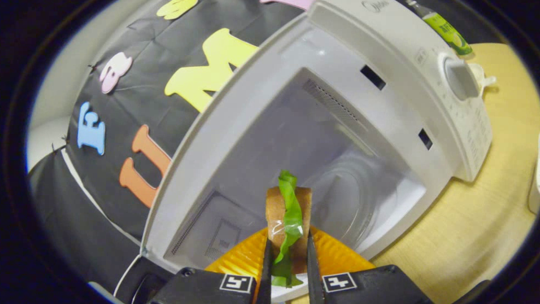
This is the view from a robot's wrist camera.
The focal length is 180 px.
- what depth is the point at (350, 258) at
- approx. 0.079 metres
- Compared with the point at (338, 276), is the point at (273, 52) farther from the camera? Answer yes or no.
- yes
- Please estimate how far the point at (374, 250) lies from the point at (273, 52).
- approx. 0.239 metres
- Compared with the point at (374, 250), is the point at (230, 49) farther from the camera? Answer yes or no.
- yes
- Estimate how far from the lens the point at (215, 34) is.
- approx. 0.495 metres
- what is distance of the point at (366, 196) to the camera
- approx. 0.202 metres
